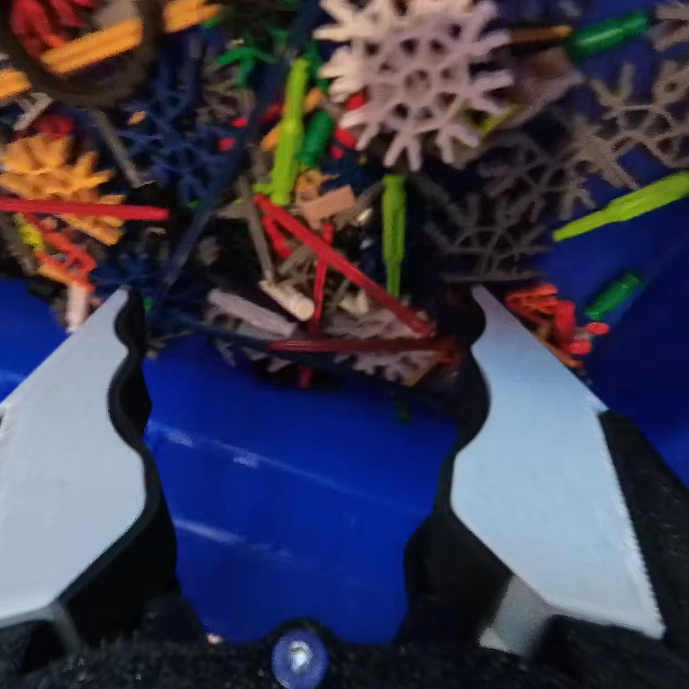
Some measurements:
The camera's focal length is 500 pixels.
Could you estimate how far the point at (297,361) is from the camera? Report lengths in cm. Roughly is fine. 17 cm
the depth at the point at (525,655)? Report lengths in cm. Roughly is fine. 7 cm
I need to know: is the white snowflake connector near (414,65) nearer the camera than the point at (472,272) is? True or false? True
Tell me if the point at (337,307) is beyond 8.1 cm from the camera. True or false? True
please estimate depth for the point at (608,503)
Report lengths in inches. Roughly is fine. 3 in
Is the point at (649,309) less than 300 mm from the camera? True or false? True
